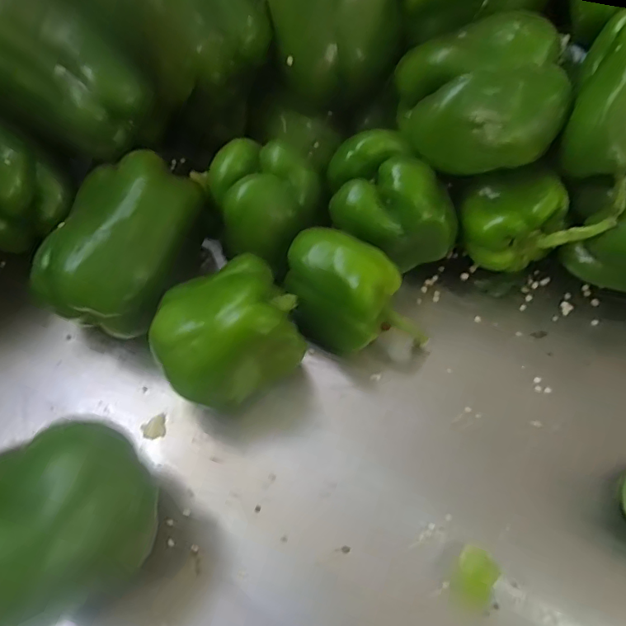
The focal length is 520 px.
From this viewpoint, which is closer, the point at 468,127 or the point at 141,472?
the point at 141,472

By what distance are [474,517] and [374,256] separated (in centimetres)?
17.1

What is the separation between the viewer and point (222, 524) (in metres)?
0.31

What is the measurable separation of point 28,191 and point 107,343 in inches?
4.58

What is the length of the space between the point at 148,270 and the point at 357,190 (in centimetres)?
14.6

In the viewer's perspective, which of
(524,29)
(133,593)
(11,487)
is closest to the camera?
(11,487)

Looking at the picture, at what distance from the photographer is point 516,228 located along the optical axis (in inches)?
13.97

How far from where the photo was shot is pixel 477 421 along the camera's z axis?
341mm

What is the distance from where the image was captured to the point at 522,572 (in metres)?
0.30

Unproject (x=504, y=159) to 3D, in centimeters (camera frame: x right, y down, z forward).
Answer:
(12.3, -9.8, 34.0)

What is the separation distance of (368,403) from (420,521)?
0.262 ft

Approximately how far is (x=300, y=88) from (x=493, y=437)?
0.27 m

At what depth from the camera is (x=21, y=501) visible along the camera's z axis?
0.23 m

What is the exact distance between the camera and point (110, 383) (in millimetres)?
353

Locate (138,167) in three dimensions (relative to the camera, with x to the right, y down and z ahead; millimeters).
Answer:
(-113, -94, 334)

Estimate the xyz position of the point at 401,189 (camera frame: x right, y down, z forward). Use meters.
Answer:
(0.057, -0.080, 0.342)

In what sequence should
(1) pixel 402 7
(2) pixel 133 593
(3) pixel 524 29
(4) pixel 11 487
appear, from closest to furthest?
(4) pixel 11 487 < (2) pixel 133 593 < (3) pixel 524 29 < (1) pixel 402 7

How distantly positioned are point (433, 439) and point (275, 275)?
0.496 ft

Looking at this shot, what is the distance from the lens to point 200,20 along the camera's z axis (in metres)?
0.33

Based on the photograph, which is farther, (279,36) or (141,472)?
(279,36)

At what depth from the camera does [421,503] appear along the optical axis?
31.7cm

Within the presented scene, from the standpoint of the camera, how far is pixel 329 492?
1.055 feet
